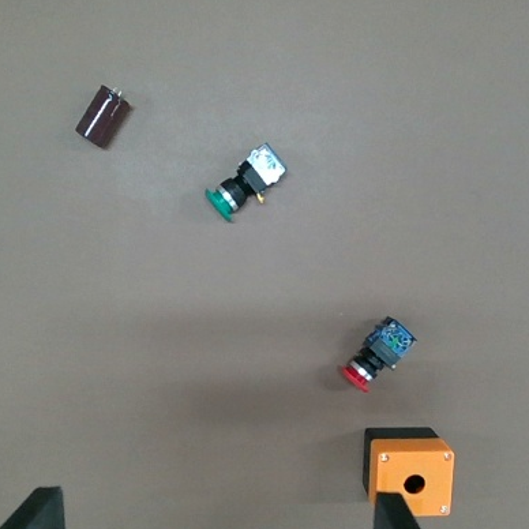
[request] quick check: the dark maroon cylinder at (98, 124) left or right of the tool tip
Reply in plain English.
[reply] Relative to my fingers, the dark maroon cylinder at (98, 124) is on my left.
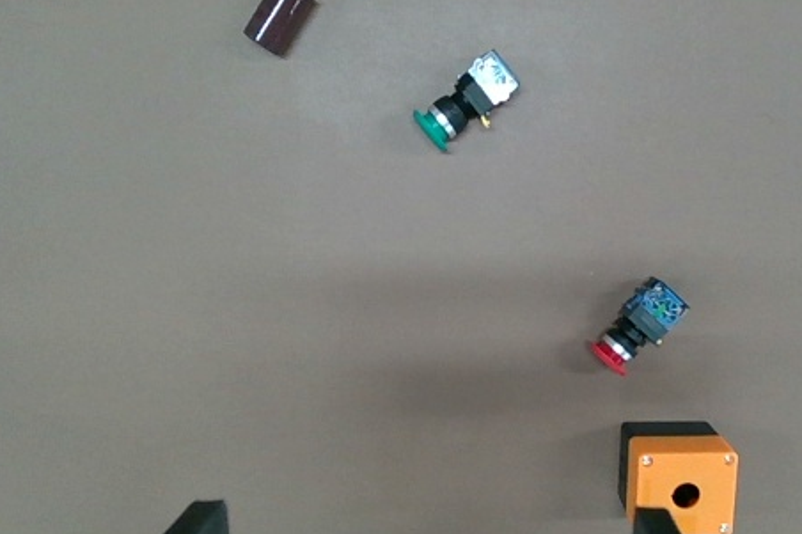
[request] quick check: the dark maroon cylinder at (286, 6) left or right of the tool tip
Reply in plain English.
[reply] Relative to my fingers, the dark maroon cylinder at (286, 6) is on my left.
